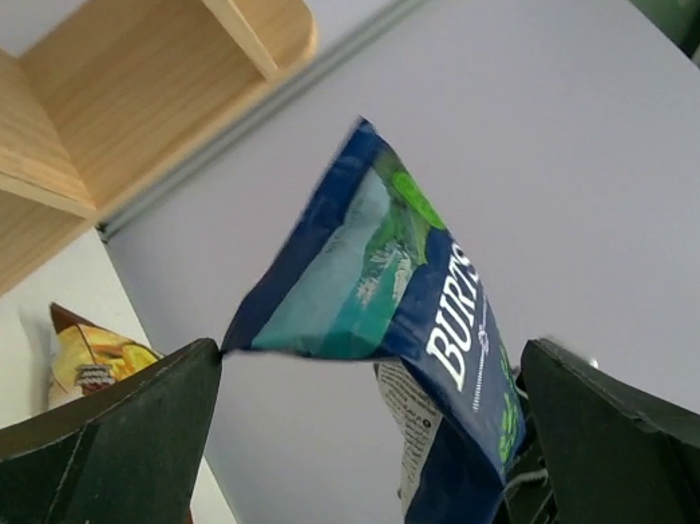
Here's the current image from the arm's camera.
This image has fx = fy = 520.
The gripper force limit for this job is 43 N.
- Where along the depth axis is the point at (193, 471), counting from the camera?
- 0.130 meters
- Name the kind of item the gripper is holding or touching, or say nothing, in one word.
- bag
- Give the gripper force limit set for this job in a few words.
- 43 N
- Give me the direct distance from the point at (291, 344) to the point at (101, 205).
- 0.437 meters
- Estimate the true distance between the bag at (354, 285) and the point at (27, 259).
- 0.488 meters
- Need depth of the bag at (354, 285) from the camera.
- 0.138 meters
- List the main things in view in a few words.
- two snack packets, shelf, gripper fingers
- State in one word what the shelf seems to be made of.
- wood
